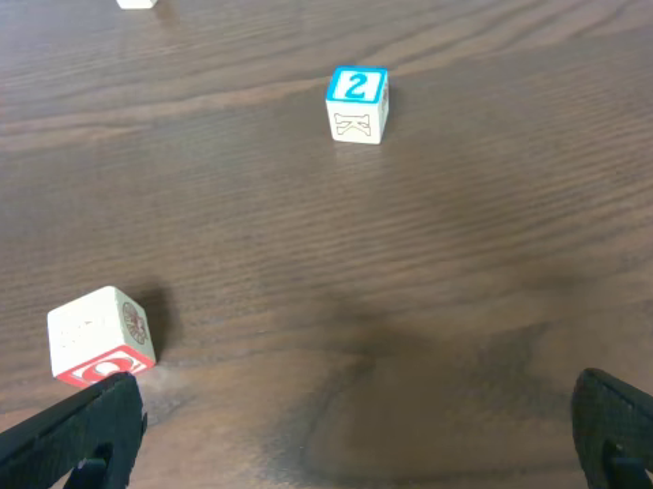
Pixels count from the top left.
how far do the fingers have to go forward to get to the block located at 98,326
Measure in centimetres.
Still 7.9 centimetres.

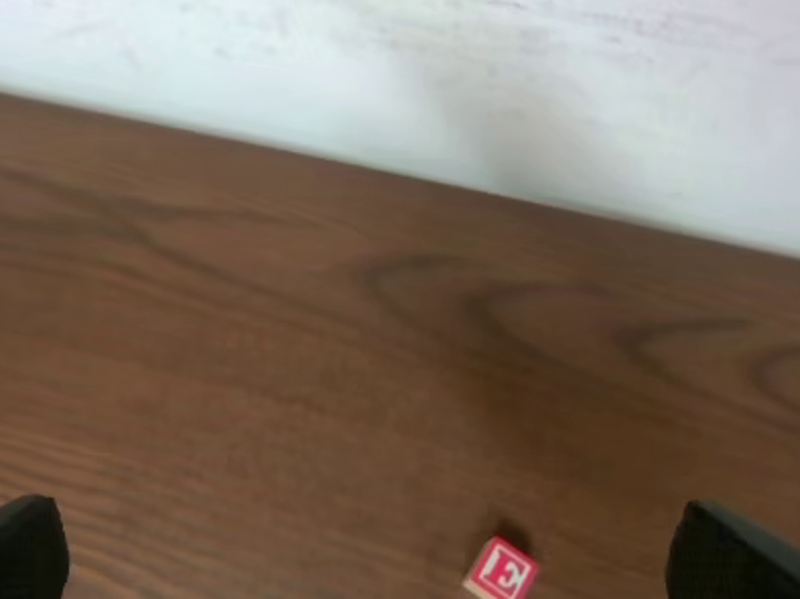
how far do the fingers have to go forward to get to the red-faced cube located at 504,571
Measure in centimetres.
Still 19.9 centimetres.

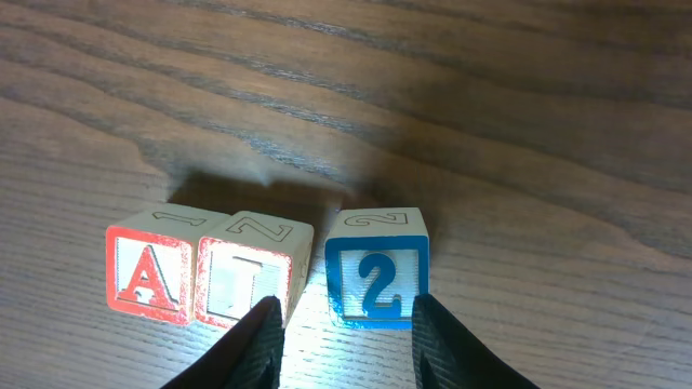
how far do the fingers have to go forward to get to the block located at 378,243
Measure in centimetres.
Still 1.4 centimetres.

